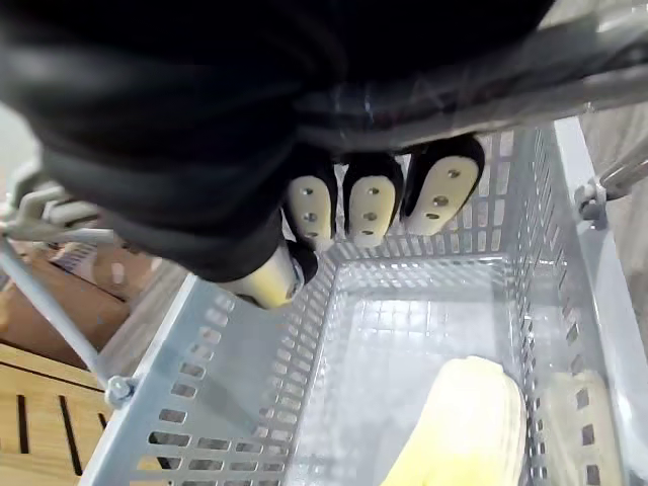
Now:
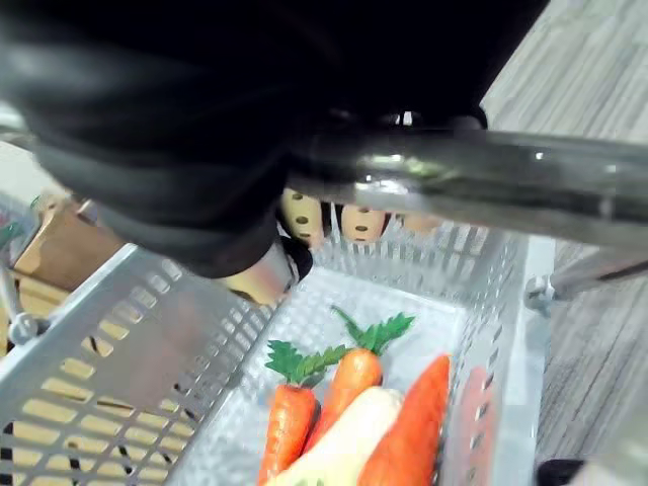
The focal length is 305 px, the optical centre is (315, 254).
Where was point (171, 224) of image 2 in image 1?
on the gripper
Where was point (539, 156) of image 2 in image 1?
moved
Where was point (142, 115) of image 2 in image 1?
on the gripper
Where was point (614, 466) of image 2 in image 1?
out of view
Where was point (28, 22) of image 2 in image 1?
on the gripper
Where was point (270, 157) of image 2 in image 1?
on the gripper
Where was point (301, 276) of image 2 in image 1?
on the gripper
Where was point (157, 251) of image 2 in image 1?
on the gripper
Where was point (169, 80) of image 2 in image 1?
on the gripper
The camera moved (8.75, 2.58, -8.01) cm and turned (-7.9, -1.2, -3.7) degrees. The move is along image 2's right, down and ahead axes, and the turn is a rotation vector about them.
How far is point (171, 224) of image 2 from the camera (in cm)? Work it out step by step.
Match in image 1: it moves with the camera, so can't triangulate
Depth by eye ≈ 6.1 cm
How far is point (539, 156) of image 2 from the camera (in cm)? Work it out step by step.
Match in image 1: it moved, so can't triangulate
Depth by eye ≈ 5.0 cm
